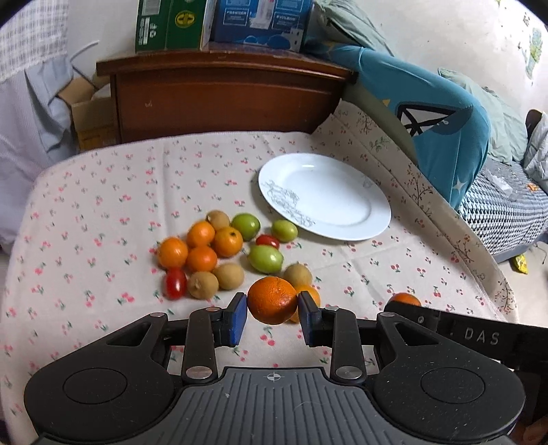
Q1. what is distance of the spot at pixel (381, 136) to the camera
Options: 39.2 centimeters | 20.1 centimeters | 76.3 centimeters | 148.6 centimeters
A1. 39.2 centimeters

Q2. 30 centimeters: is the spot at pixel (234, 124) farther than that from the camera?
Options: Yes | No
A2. Yes

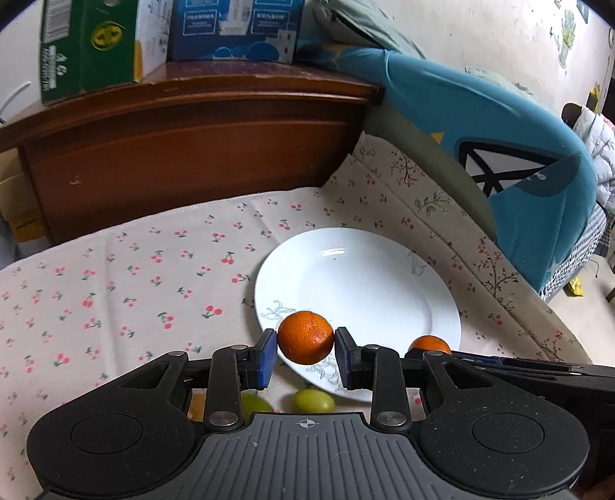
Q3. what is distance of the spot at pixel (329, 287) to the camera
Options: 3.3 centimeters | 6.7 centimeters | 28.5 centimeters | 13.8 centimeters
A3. 28.5 centimeters

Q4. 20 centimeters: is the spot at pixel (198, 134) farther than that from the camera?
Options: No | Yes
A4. Yes

